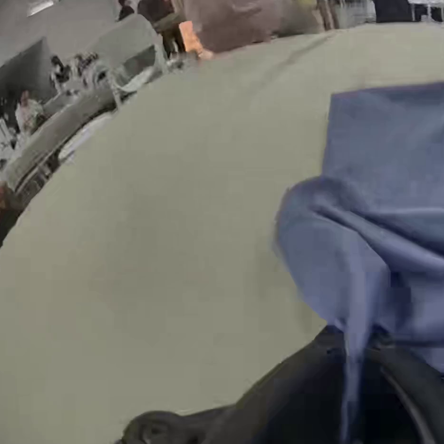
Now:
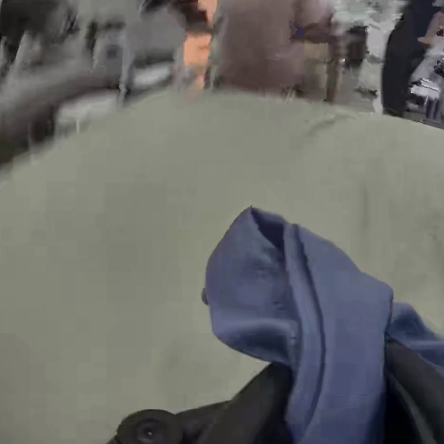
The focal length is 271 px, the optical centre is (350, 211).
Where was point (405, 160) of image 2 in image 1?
[402, 59]
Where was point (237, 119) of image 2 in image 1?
[205, 83]
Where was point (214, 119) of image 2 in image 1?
[182, 93]
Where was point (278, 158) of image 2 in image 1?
[235, 107]
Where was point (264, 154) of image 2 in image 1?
[220, 109]
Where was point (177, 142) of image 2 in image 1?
[139, 133]
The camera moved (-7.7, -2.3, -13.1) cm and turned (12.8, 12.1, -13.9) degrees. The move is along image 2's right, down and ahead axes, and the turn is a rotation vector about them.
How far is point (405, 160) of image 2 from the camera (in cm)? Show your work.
Match in image 1: (402, 59)
Lens distortion: too large to triangulate
Estimated depth ≈ 56.4 cm
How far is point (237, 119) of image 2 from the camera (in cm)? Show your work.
Match in image 1: (205, 83)
Lens distortion: too large to triangulate
Estimated depth ≈ 62.1 cm
